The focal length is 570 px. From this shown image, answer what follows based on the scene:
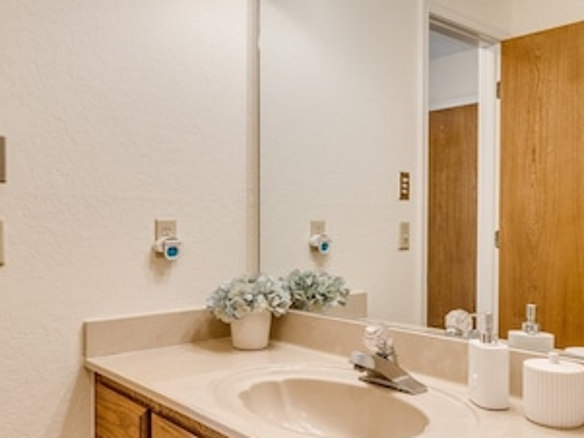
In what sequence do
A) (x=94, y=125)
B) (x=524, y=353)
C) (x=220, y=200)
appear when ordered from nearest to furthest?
(x=524, y=353) < (x=94, y=125) < (x=220, y=200)

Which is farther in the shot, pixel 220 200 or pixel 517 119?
pixel 220 200

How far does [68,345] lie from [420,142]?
3.45 feet

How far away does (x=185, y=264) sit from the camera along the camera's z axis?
168 centimetres

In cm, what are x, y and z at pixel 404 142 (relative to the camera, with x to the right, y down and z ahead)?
(29, -20, 152)

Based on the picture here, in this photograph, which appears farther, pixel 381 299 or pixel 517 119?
pixel 381 299

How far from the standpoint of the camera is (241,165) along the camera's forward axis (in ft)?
6.01

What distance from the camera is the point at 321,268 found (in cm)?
172

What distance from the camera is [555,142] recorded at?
1215mm

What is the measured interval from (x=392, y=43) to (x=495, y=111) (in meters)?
0.38

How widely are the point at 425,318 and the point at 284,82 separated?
2.82 ft

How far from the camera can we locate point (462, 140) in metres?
1.37

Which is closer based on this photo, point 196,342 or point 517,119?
point 517,119

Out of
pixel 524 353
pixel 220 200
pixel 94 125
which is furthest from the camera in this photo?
pixel 220 200

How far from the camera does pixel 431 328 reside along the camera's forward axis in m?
1.41

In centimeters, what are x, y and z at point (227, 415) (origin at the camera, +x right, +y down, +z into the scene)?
(-12, 36, 103)

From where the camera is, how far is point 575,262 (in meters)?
1.18

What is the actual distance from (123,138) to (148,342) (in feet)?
1.90

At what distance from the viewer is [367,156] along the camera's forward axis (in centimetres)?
161

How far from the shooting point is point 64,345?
1.43 m

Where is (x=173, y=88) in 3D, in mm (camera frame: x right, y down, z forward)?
(-355, -386, 1665)

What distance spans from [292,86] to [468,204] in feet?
2.33

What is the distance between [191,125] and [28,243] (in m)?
0.60
